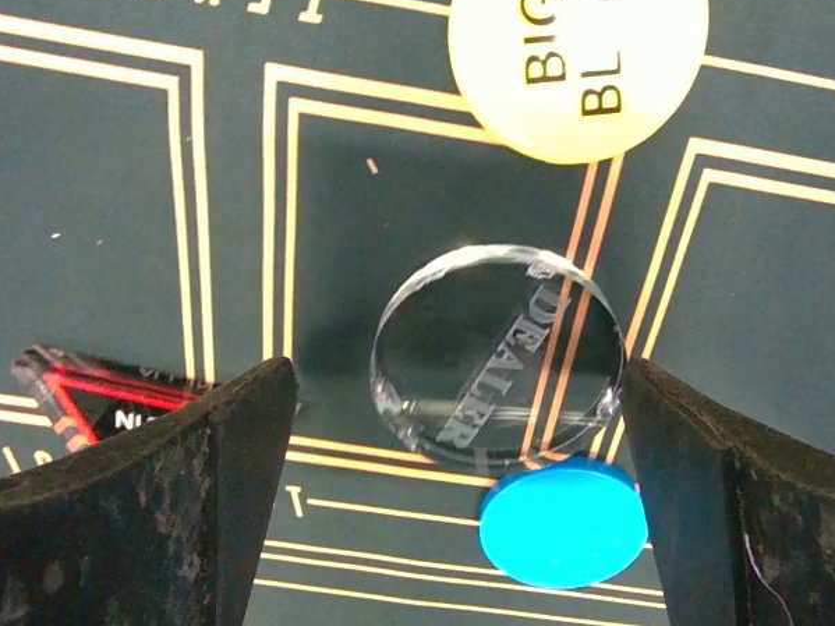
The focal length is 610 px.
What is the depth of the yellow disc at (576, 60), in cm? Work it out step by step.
True size ≈ 5.0 cm
Opposite edges: (450, 60), (701, 60)
Size in pixels = 701 - 450 = 251 px
Depth = focal length * true size / size in pixels = 610 * 5.0 / 251 = 12.2 cm
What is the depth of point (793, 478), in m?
0.074
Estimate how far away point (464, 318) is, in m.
0.152
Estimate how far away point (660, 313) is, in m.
0.151
